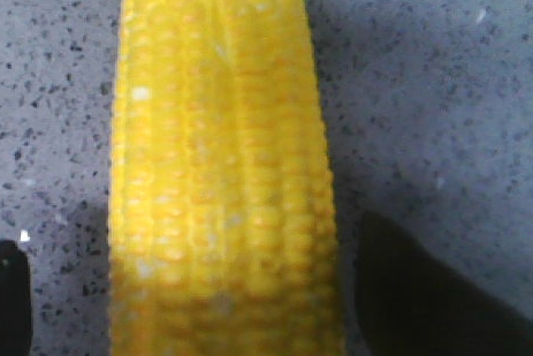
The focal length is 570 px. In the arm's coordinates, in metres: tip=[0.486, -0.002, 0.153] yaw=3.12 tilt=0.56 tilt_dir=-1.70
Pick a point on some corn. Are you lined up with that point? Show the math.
Corn: at (227, 323)
Going straight down, the gripper lands at: (200, 278)
Gap right in the picture ≈ 0.004 m
Gap up in the picture ≈ -0.007 m
Picture right, in the arm's axes = (cos(yaw), sin(yaw)) = (cos(3.12), sin(3.12)) = (-1.000, 0.022)
Picture up, in the arm's axes = (-sin(yaw), cos(yaw)) = (-0.022, -1.000)
Move = gap right × picture right + gap up × picture up = 0.004 × (-1.000, 0.022) + (-0.007) × (-0.022, -1.000) = (-0.004, 0.007) m
Goal = tip + move = (0.486, -0.002) + (-0.004, 0.007) = (0.482, 0.005) m
Distance to move = √((-0.004)² + 0.007²) = 0.008 m
Lined up (within 0.02 m)? 0.008 < 0.02, so yes
